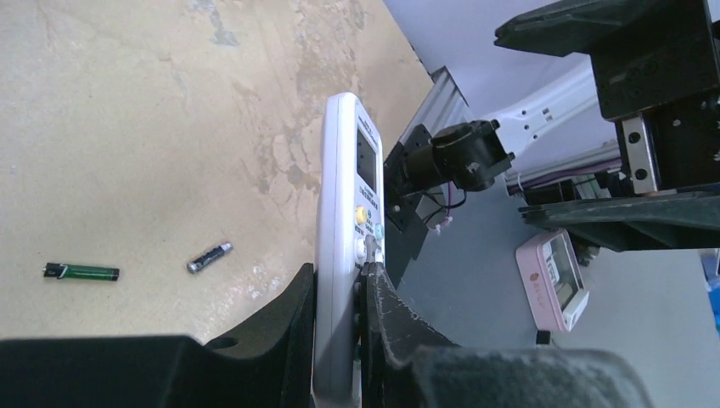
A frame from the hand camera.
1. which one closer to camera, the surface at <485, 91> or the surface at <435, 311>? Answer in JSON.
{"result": "surface at <435, 311>"}
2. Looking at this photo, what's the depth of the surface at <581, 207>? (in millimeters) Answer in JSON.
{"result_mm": 146}
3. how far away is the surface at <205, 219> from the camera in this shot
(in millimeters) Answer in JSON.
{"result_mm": 337}
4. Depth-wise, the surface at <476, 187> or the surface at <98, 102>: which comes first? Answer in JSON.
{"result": "surface at <98, 102>"}
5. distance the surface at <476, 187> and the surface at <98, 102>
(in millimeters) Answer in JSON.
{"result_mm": 410}
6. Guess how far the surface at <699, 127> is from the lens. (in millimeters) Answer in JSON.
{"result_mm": 177}
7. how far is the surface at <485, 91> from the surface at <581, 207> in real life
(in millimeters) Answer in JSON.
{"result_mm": 668}
